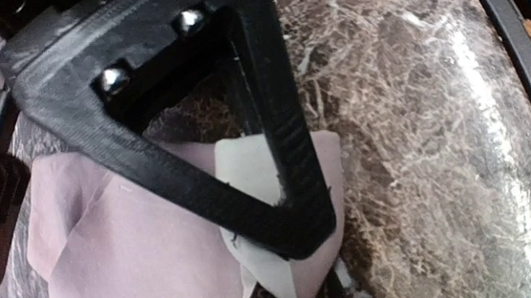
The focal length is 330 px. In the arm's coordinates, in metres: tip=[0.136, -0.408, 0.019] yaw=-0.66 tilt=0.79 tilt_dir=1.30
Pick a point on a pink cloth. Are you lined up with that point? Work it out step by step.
Pink cloth: at (132, 265)
Going straight down, the gripper lands at: (298, 281)
Offset right in the image ≈ -0.079 m
Offset up in the image ≈ -0.004 m
Image right, in the arm's axes = (cos(yaw), sin(yaw)) = (cos(-0.66), sin(-0.66)) = (0.790, -0.613)
Image up, in the arm's axes = (-sin(yaw), cos(yaw)) = (0.613, 0.790)
Move = offset right × image right + offset up × image up = -0.079 × (0.790, -0.613) + (-0.004) × (0.613, 0.790) = (-0.065, 0.045) m
Goal = tip + move = (0.136, -0.408) + (-0.065, 0.045) = (0.071, -0.363) m
Distance to move = √((-0.065)² + 0.045²) = 0.079 m
Lined up (within 0.02 m)? 0.079 ≥ 0.02, so no
